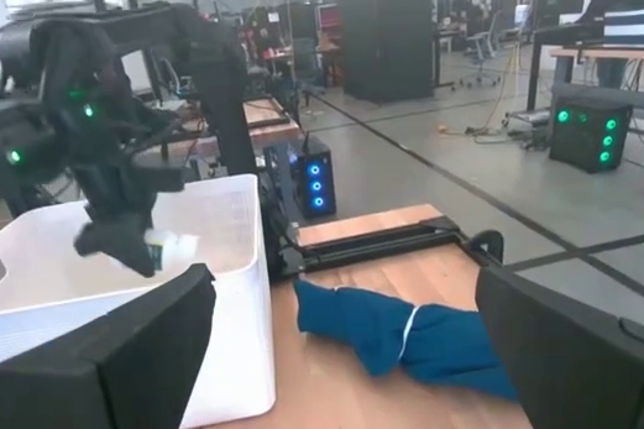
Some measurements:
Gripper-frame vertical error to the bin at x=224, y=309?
168 mm down
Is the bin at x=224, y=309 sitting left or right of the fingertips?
left
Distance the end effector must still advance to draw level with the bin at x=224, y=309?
~245 mm
